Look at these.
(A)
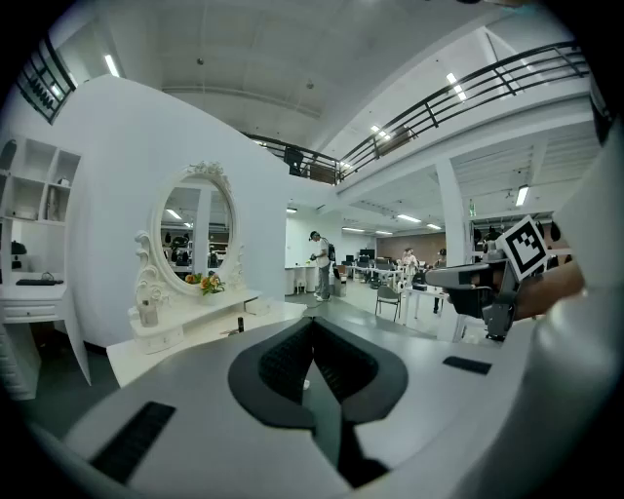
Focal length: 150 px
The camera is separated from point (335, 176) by 371.4 cm.
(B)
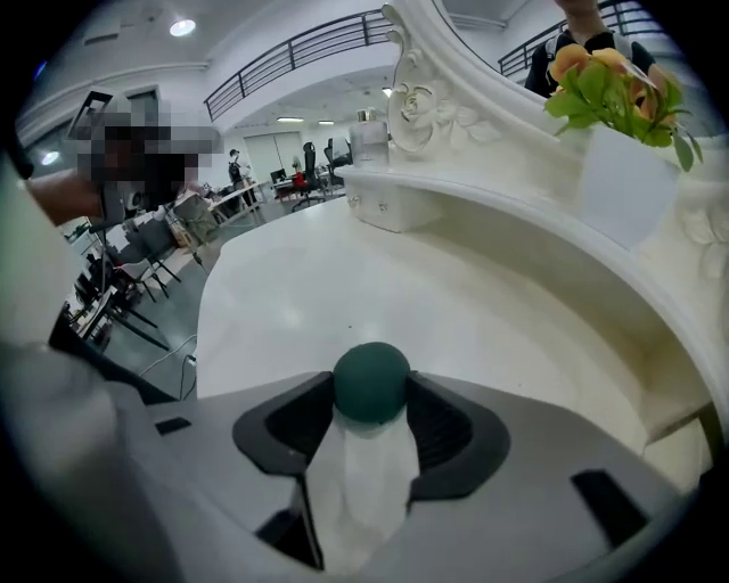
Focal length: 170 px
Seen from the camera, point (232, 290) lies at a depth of 20.5 cm.
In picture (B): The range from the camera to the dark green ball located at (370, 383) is 9.4 cm.
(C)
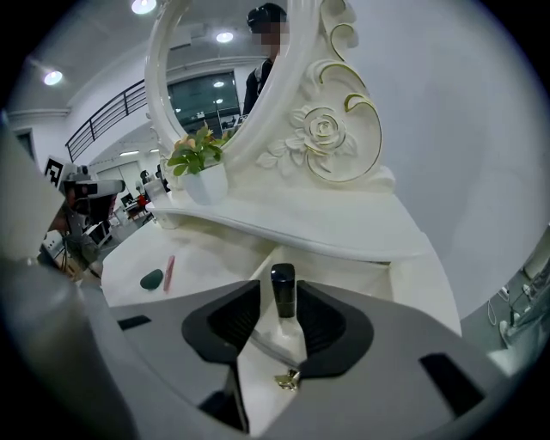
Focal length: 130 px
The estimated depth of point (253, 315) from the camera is 9.0 cm.
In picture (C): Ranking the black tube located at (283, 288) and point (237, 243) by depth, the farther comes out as point (237, 243).
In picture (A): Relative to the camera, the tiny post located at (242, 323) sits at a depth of 58.2 cm.
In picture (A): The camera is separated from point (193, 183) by 61.7 cm.
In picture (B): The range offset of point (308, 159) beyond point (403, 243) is 225.6 cm.
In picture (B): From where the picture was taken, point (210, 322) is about 16.6 cm away.
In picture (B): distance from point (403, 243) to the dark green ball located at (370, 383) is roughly 19.8 cm
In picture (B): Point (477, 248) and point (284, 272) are 27.0 cm apart.
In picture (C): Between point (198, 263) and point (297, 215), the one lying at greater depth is point (198, 263).
